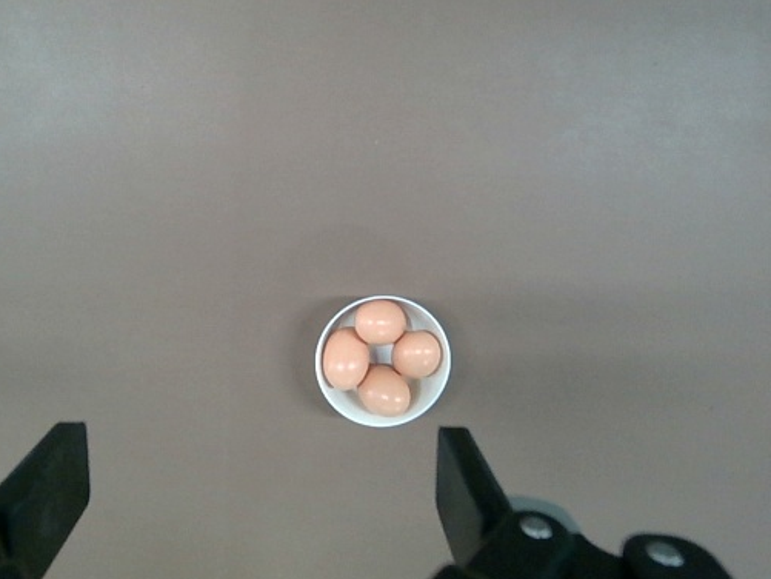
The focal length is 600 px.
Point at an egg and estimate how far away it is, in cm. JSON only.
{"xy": [383, 393], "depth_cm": 50.7}
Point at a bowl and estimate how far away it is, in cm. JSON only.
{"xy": [428, 388], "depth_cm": 53.0}
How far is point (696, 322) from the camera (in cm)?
56.7
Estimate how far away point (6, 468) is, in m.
0.58
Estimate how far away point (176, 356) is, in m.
0.57
